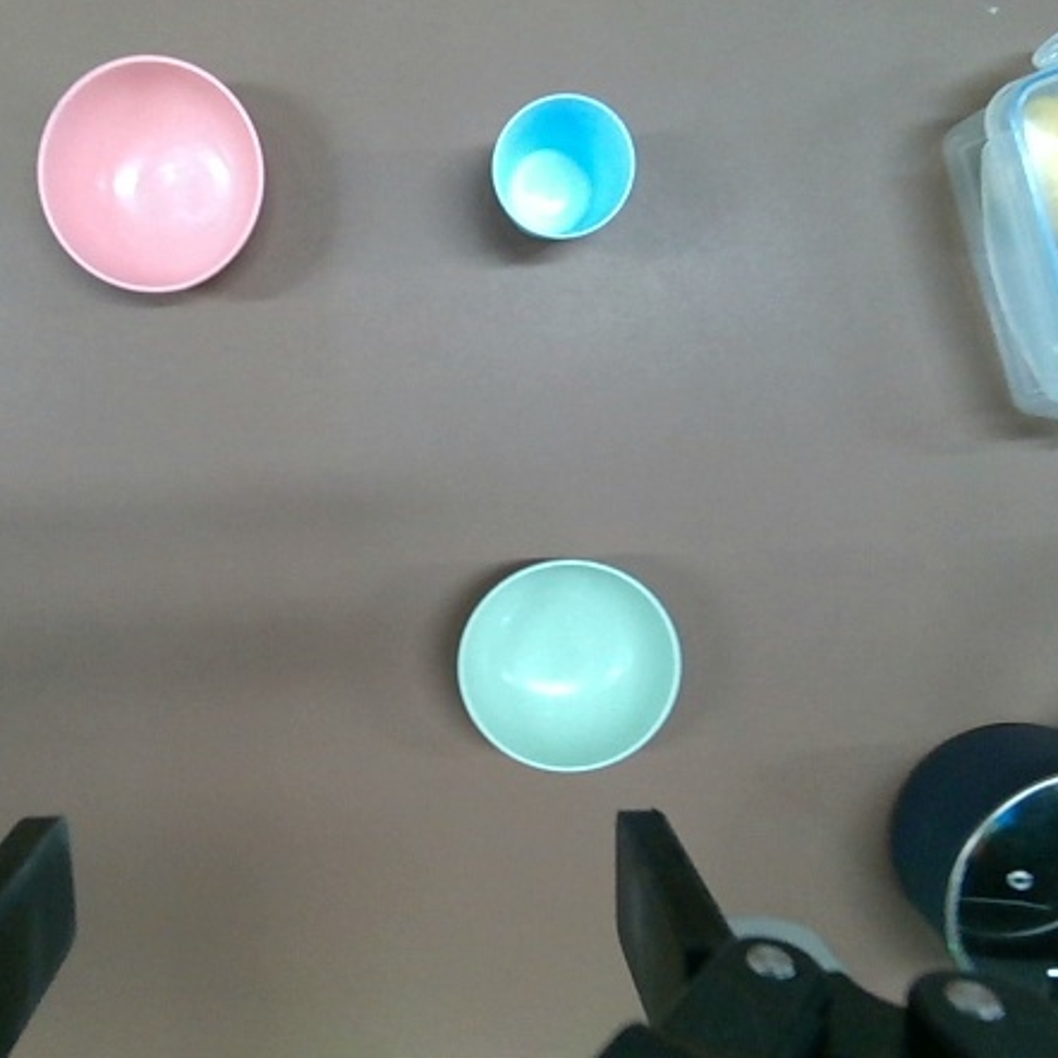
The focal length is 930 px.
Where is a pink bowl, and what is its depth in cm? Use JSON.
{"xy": [149, 171], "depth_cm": 57.7}
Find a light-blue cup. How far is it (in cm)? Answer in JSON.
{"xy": [563, 159], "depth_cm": 57.2}
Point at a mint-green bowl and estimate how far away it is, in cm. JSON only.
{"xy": [570, 661], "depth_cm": 61.2}
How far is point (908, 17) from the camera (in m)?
0.56
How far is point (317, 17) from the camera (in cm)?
57.3
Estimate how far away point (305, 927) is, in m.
0.65
